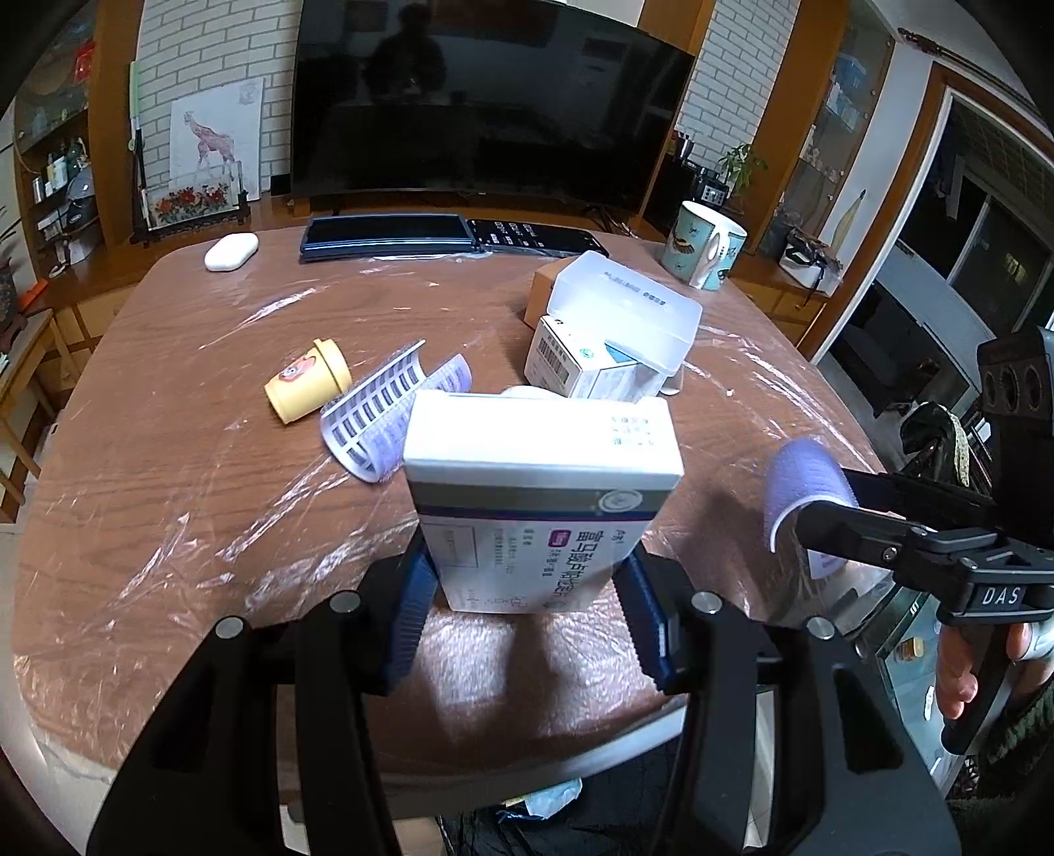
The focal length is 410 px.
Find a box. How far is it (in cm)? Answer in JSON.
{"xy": [532, 494], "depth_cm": 6.8}
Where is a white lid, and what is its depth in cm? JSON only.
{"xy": [638, 316], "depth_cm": 19.6}
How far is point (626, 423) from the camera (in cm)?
6.7
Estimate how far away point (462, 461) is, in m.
0.06
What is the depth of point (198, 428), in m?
0.17
